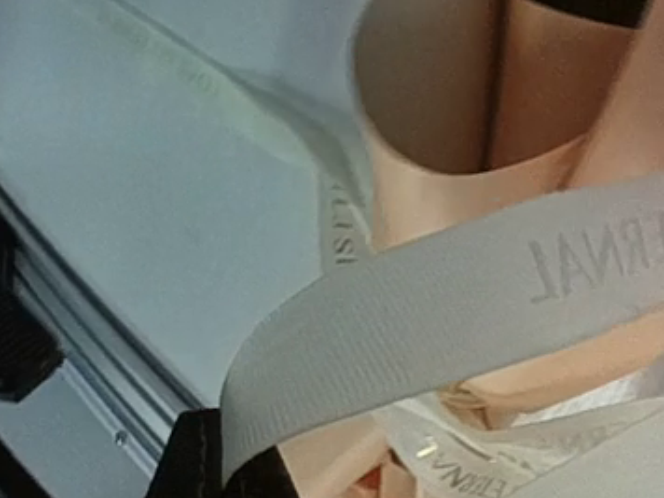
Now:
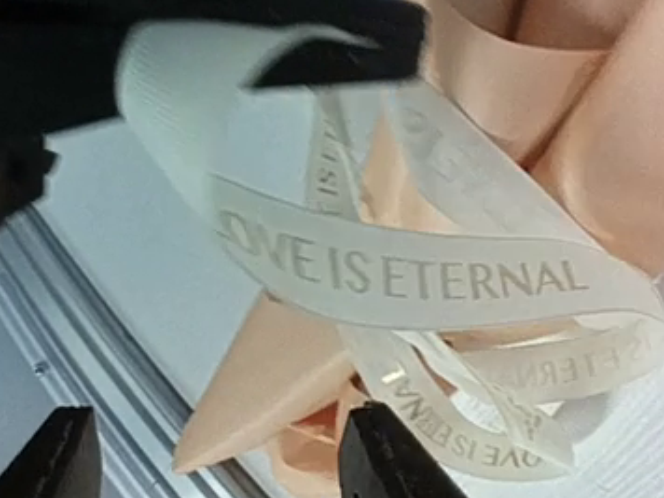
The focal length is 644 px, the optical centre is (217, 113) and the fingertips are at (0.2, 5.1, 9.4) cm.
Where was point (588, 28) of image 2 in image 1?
[572, 92]
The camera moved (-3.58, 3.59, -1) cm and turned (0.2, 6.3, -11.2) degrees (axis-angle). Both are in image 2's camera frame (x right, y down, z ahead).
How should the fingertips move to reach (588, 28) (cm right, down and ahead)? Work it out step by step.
Match in image 1: (572, 92)
Lens distortion: too large to triangulate
Depth by eye ≈ 16.6 cm
Right of the camera ≈ 10.8 cm
Down from the camera ≈ -2.5 cm
Offset = (right, down, depth) - fingertips = (10.8, -2.5, 16.6) - (0.2, 5.1, 9.4) = (10.6, -7.6, 7.2) cm
Between the fingers? no
